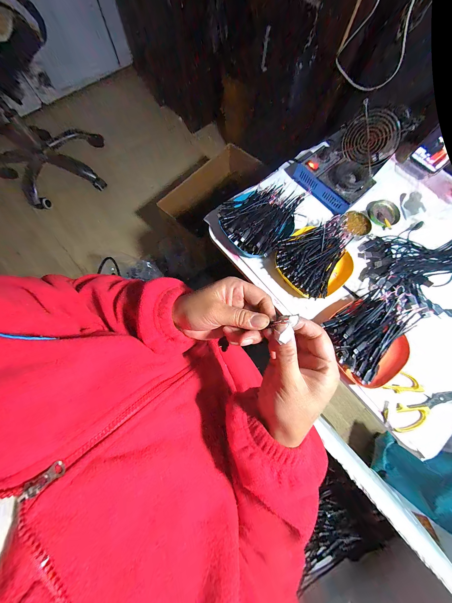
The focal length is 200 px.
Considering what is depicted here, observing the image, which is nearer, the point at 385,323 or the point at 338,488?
the point at 385,323

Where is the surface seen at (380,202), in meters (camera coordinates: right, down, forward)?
(0.360, -0.231, 0.462)

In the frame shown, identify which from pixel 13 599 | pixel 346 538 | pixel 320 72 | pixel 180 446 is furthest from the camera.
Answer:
pixel 320 72

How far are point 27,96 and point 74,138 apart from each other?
0.362 meters

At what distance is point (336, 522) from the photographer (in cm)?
41.5

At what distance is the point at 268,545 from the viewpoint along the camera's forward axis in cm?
21.5

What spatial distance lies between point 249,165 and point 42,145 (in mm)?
1024

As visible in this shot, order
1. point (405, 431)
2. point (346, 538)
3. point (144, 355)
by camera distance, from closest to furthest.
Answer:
point (144, 355), point (405, 431), point (346, 538)

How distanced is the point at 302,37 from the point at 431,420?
3.073ft

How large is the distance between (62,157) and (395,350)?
1.570 metres

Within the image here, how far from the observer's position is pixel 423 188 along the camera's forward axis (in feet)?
1.552

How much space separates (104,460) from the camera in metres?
0.171

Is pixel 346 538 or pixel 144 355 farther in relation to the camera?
pixel 346 538

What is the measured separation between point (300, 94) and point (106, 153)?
106.4 centimetres

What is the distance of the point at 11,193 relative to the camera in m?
1.112

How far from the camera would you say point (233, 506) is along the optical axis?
21.1 cm

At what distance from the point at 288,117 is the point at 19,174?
53.90 inches

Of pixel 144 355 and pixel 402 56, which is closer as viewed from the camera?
pixel 144 355

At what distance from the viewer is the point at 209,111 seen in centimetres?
97.4

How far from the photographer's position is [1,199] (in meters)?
1.118

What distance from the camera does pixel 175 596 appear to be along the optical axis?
0.143m

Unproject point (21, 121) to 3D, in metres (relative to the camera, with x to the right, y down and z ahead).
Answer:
(-0.926, -0.812, 0.893)

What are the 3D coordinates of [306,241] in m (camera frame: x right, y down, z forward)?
(0.155, -0.115, 0.380)
